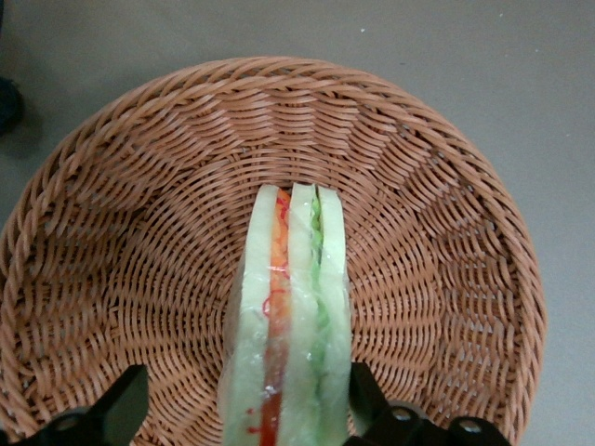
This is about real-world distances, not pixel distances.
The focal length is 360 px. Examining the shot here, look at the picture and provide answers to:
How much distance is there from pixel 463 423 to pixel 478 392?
0.13 metres

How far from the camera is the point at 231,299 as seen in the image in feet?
0.68

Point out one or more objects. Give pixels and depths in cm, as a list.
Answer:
- basket (139,231): 22.2 cm
- sandwich (293,326): 15.4 cm

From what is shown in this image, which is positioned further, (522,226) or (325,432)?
(522,226)

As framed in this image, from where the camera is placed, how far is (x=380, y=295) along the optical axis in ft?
0.76

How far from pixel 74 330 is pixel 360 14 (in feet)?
0.85

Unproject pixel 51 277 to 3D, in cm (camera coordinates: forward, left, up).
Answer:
(19.1, 13.3, -2.7)

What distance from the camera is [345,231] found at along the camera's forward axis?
227mm

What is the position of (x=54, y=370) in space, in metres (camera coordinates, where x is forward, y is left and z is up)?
(0.200, 0.137, -0.080)

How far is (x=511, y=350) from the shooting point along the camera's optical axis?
0.20m

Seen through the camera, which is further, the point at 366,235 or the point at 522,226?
the point at 366,235

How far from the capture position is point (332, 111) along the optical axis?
195mm

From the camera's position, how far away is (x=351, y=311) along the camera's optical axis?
0.23m

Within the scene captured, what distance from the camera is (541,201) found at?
0.811 ft

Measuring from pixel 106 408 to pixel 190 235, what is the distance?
0.399 ft

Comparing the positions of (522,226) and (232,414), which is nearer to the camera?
(232,414)

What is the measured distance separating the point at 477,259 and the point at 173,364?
0.20 m

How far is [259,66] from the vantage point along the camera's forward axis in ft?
0.59
